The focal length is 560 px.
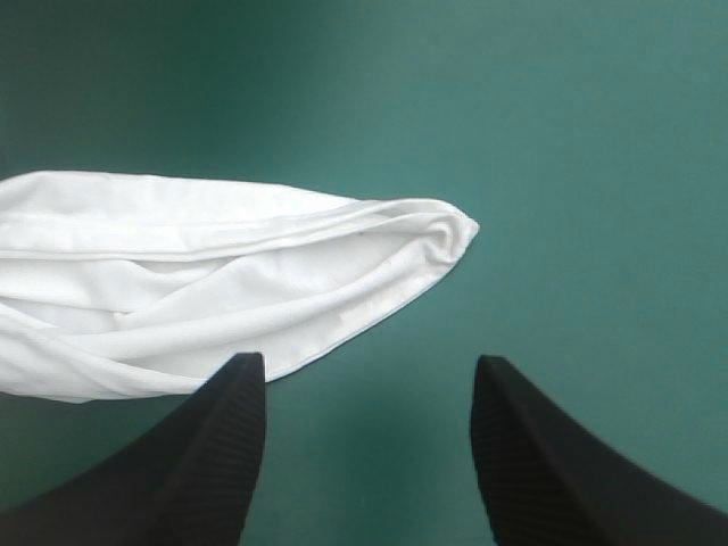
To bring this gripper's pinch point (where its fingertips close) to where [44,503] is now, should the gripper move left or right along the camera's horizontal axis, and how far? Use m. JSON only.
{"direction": "left", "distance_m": 0.039}

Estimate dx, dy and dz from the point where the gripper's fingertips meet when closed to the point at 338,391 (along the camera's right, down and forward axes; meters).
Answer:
(-0.015, 0.050, 0.198)

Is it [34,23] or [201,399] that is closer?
[201,399]

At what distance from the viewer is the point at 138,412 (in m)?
0.320

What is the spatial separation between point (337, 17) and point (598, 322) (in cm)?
26.8

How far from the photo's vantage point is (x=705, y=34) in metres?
0.389

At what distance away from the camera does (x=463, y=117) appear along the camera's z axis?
37.2 cm

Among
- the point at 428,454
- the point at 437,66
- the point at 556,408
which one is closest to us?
the point at 556,408

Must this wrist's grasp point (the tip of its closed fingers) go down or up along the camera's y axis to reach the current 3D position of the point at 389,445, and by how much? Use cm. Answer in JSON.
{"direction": "down", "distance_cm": 7.7}

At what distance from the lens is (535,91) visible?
378 mm

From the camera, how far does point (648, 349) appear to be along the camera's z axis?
1.060 feet

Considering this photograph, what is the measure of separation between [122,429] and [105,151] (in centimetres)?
17.6

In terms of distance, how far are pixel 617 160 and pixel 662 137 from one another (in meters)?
0.035

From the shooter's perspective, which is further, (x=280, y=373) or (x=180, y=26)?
(x=180, y=26)

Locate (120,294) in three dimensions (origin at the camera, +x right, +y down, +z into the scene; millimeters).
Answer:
(-144, 28, 337)

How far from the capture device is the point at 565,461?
0.079 meters

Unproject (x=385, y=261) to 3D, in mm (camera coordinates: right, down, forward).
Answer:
(13, 9, 334)

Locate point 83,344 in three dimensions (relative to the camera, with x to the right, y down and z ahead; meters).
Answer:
(-0.159, 0.055, 0.323)

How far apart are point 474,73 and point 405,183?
9.5cm

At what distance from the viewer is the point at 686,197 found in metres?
0.352

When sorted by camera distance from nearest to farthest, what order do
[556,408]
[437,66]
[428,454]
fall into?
[556,408], [428,454], [437,66]

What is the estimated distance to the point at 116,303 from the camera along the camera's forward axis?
336 millimetres

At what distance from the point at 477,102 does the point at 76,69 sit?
0.275 meters

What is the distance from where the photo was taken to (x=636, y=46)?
387 millimetres

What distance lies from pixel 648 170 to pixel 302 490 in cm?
28.4

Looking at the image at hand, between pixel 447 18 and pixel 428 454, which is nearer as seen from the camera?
pixel 428 454

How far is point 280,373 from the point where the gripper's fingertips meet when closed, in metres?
0.207
